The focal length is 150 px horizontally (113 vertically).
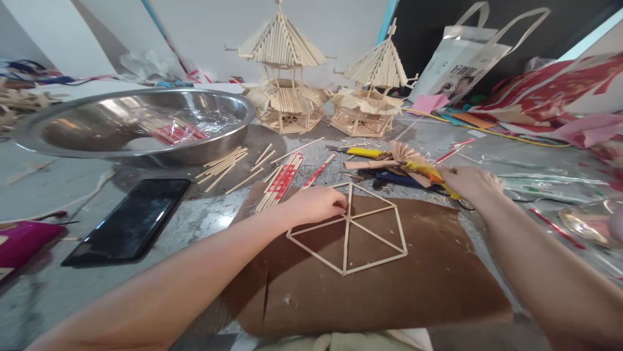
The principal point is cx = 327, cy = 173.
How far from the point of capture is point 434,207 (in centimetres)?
30.3

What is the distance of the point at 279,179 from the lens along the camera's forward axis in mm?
320

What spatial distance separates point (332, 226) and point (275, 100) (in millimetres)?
379

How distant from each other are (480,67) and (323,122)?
609 mm

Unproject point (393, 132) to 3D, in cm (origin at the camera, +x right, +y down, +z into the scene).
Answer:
(22.0, -18.4, 51.9)

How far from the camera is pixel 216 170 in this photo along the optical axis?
1.056 feet

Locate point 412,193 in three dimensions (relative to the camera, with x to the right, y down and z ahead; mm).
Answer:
(183, 55, 332)

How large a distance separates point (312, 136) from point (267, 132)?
131 mm

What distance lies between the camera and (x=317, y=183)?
32.7cm

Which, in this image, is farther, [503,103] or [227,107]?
[503,103]

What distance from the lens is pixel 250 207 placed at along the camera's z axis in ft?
0.886

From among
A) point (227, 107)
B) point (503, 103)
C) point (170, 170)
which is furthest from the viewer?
point (503, 103)

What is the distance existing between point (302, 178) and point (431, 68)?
808 millimetres

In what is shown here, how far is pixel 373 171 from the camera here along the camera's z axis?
0.353m

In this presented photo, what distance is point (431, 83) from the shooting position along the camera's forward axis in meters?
0.641

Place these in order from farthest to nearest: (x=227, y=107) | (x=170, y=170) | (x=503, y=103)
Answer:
(x=503, y=103), (x=227, y=107), (x=170, y=170)

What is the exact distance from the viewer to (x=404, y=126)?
56.4 centimetres

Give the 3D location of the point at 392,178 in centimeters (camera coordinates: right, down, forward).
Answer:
(14.4, 1.2, 34.2)

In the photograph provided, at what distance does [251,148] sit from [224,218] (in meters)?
0.225

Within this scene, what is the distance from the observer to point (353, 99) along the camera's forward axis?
0.414 meters

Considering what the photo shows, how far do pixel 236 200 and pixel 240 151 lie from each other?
0.168 meters

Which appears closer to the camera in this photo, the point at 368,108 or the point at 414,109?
the point at 368,108
